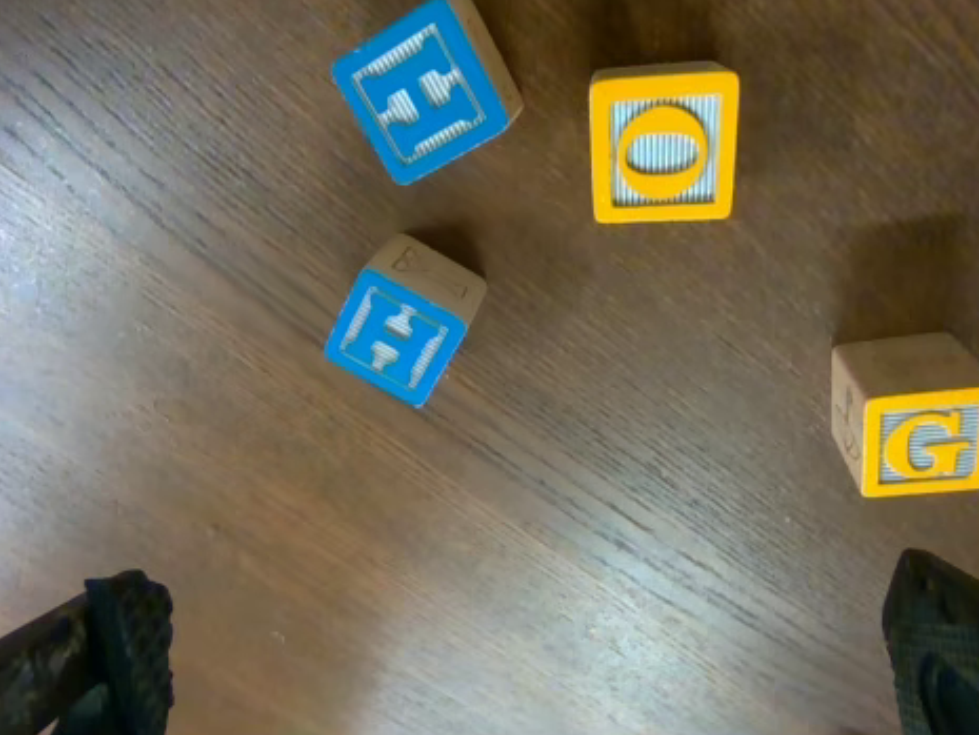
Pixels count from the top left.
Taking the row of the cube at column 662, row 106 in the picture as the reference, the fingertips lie below it.
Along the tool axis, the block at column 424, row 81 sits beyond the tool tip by 8.5 centimetres.
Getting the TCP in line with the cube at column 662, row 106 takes 3.2 centimetres right and 5.8 centimetres up.
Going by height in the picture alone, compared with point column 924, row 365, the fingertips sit lower.
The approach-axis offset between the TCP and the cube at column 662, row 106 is 7.9 centimetres.
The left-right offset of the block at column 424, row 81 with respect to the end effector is 1.7 centimetres left.
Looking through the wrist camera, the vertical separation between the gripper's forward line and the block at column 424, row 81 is 6.2 centimetres up.
